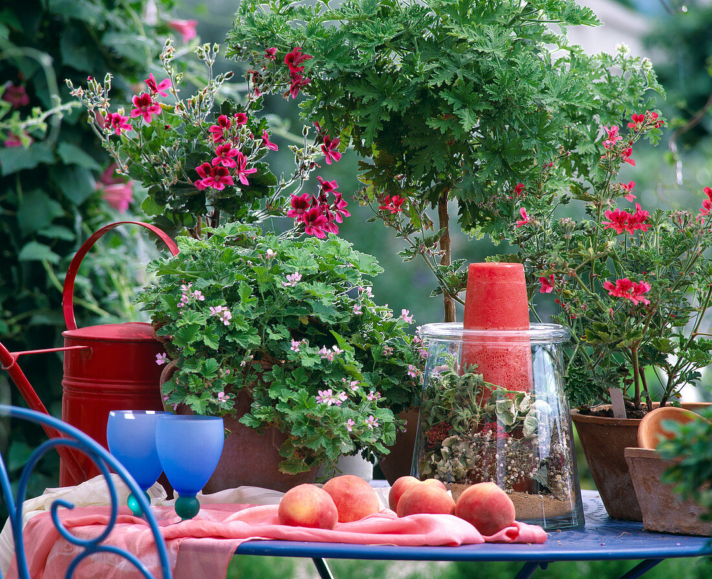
3D dist the terracotta pot at x=610, y=461 to the terracotta saucer at x=656, y=427 (feet): 0.3
3D dist the blue glass goblet at x=135, y=447 to the scented geranium plant at x=286, y=341 (feet): 0.8
3D dist pixel x=642, y=293 to the peach at x=485, y=508 (feet): 1.2
